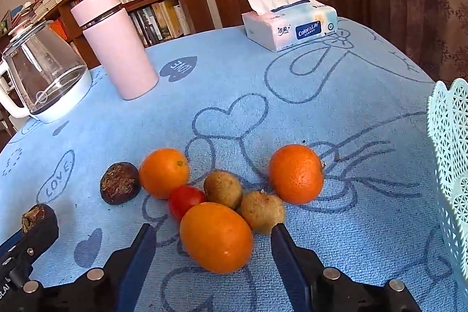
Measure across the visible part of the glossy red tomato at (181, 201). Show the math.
Physical size ~ 2.4 cm
Endpoints: (170, 211), (198, 188)
Size in pixels = sqrt((198 - 170)**2 + (211 - 188)**2) = 36 px
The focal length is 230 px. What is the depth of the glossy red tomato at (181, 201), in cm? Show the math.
Distance = focal length * physical size / size in pixels = 230 * 2.4 / 36 = 15.3 cm
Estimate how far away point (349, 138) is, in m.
0.168
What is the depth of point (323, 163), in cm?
16.1
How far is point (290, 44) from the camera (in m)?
0.284
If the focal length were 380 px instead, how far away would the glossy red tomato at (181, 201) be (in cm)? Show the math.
Distance = focal length * physical size / size in pixels = 380 * 2.4 / 36 = 25.3 cm
